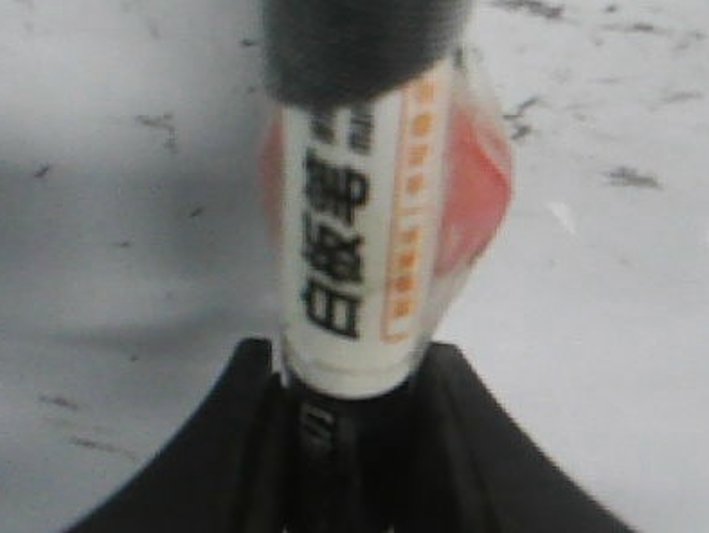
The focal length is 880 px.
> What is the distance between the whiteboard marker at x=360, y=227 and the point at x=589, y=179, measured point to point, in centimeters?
It's about 5.6cm.
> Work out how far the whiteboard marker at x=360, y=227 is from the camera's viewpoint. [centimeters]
The depth is 8.2cm.
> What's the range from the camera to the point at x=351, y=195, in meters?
The point at x=351, y=195 sits about 0.080m away.
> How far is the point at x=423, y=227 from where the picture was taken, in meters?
It's 0.084m away.
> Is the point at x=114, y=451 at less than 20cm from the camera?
Yes.
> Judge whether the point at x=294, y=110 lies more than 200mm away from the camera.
No.
